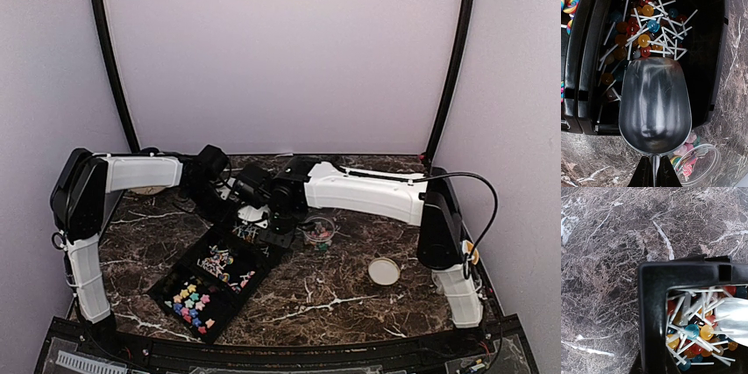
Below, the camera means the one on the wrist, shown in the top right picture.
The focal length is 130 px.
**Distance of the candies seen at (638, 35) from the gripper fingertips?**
~0.126 m

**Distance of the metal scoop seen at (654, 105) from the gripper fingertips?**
~0.046 m

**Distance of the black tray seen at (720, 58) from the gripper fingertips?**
~0.107 m

